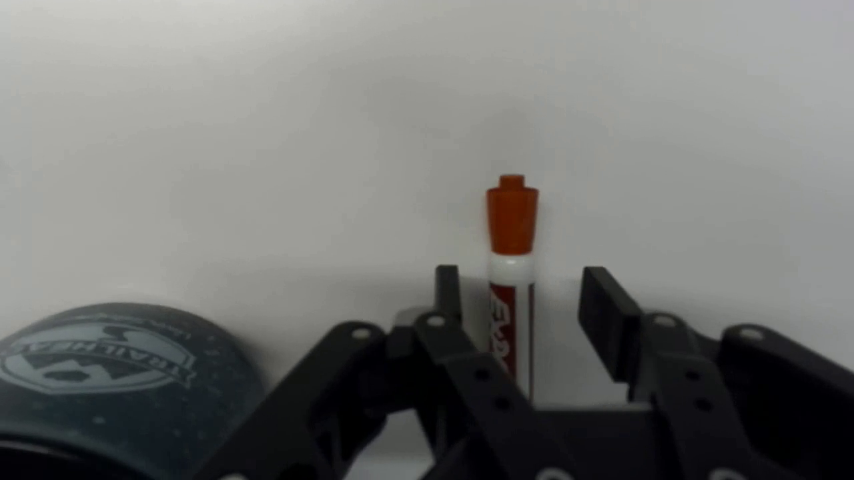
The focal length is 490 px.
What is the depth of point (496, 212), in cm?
17.3
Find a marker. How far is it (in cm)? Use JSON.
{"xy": [511, 199], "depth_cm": 17.0}
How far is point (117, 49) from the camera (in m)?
0.15
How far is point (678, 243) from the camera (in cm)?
21.2
